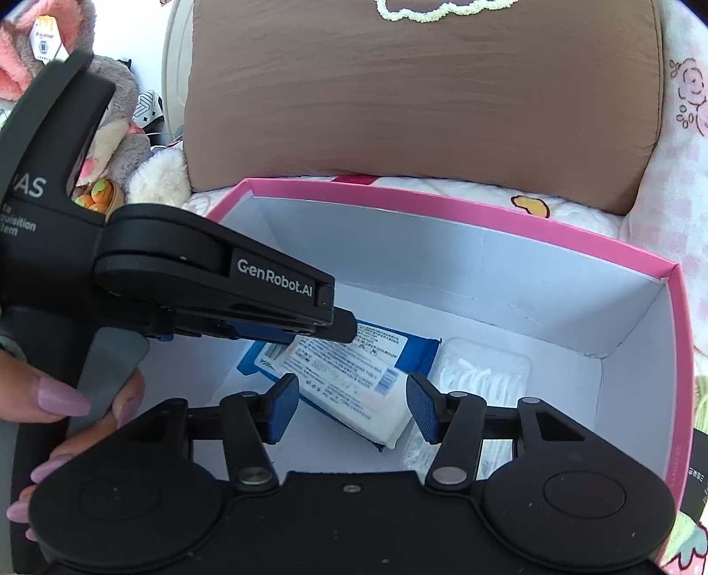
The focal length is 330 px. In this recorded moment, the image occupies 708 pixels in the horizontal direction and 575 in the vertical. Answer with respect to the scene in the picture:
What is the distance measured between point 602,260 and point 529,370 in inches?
3.44

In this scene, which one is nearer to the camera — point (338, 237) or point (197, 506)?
point (197, 506)

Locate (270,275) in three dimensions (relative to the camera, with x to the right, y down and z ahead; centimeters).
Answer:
(-2.5, -1.0, 10.0)

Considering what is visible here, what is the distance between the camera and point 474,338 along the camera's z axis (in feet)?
0.67

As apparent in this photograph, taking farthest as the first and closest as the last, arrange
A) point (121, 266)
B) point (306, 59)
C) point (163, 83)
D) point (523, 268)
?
point (163, 83)
point (306, 59)
point (523, 268)
point (121, 266)

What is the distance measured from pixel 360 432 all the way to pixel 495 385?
85 mm

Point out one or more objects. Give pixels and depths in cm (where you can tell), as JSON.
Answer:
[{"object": "white tissue pack", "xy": [350, 381], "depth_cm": 18.0}, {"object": "pink box", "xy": [443, 201], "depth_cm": 15.3}, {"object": "blue wipes pack", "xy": [418, 354], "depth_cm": 20.0}, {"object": "brown cushion", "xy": [421, 97], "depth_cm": 23.4}, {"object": "clear plastic case", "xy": [482, 376]}]

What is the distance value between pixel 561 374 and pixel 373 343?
0.13 metres

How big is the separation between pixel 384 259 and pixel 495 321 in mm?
84

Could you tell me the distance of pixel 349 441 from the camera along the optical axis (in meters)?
0.19

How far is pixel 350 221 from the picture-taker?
0.19m

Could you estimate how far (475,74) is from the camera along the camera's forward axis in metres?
0.20

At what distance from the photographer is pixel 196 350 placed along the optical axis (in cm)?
20.5

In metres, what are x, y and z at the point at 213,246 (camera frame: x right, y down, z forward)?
(-0.038, -0.016, 0.084)

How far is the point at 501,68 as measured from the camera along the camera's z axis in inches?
7.29

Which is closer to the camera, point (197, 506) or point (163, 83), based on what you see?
point (197, 506)

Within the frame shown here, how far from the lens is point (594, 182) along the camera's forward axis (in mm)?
215

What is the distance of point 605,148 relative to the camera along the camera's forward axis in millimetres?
186
